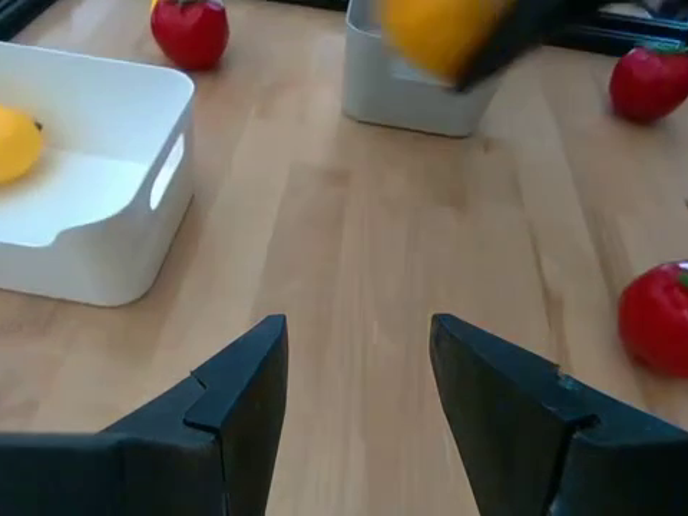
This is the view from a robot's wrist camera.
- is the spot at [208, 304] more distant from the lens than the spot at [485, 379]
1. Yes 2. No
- 1
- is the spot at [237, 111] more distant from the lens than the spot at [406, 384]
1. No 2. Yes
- 2
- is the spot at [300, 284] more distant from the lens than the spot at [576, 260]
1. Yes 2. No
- 2
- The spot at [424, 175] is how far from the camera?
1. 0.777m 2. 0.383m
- 2
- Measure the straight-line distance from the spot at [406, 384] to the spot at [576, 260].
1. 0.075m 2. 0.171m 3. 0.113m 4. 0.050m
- 2
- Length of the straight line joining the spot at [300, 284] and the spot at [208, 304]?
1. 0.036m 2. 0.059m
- 2
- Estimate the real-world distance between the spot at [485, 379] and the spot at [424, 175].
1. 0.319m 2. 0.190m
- 1
